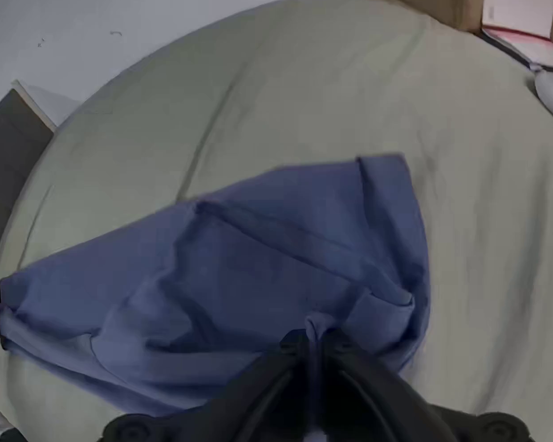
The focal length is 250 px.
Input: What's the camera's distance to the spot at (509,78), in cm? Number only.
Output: 19.7
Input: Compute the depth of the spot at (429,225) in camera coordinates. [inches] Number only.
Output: 5.9
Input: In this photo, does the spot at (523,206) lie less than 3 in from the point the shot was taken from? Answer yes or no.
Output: no
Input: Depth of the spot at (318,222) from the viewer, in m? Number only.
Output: 0.168
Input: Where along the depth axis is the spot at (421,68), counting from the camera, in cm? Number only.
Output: 24.2
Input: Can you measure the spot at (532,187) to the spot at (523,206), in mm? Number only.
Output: 26
